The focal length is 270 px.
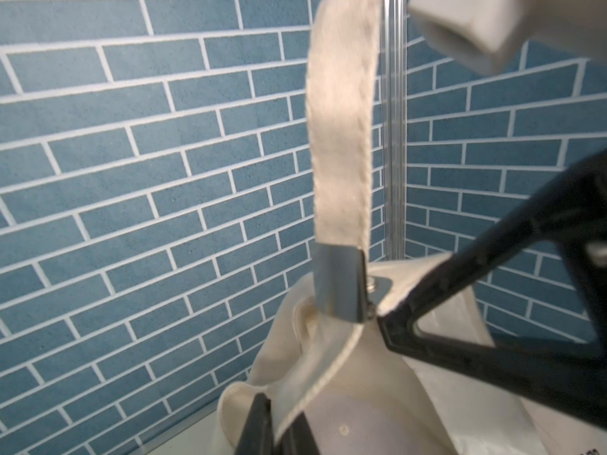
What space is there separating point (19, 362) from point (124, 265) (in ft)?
0.56

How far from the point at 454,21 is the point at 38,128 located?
15.85 inches

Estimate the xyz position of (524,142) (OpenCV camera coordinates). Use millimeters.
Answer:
(326, -118, 448)

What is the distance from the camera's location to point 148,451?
38.7 centimetres

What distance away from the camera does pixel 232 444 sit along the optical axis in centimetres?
9.9

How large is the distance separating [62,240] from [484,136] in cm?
64.8

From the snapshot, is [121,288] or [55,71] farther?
[121,288]

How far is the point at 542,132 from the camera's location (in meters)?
0.43

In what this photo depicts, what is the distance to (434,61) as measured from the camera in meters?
0.52

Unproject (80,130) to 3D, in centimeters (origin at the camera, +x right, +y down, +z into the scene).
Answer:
(-27.3, -11.1, 30.2)

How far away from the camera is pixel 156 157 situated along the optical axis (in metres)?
0.36

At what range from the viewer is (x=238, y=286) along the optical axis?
477mm

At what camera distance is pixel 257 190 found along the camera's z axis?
463 millimetres

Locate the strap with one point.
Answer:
(341,155)

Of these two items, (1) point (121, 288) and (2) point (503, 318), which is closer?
(1) point (121, 288)

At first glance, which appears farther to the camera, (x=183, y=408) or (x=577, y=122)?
(x=183, y=408)

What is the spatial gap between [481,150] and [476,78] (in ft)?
0.35

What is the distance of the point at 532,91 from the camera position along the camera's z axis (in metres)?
0.43
